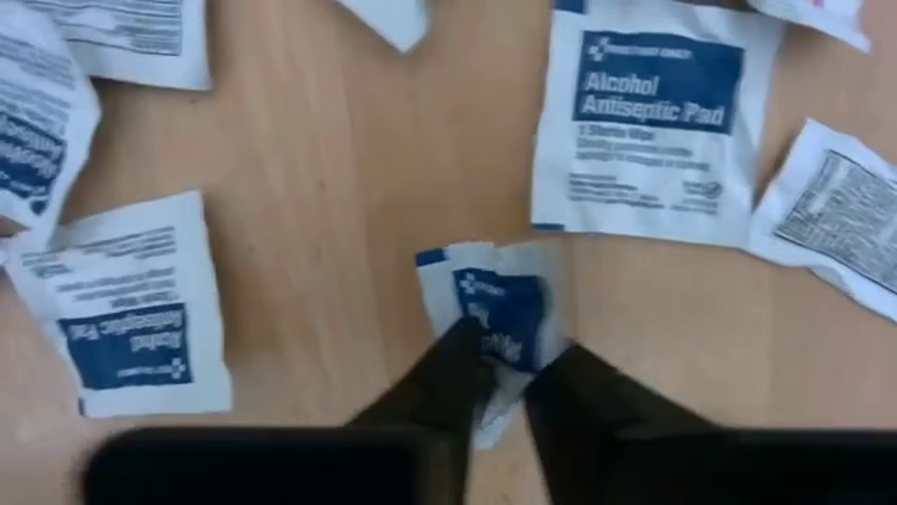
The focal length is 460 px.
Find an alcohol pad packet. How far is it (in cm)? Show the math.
Pixel: (659, 119)
Opposite edges: (543, 106), (761, 135)
Apparent size = sqrt((761 - 543)^2 + (135 - 106)^2) = 220 px
Physical size ≈ 4.5 cm
Distance from the camera = focal length * physical size / apparent size = 460 * 4.5 / 220 = 9.4 cm
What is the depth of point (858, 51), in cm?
8.8
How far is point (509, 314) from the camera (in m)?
0.092
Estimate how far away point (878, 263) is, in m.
0.099
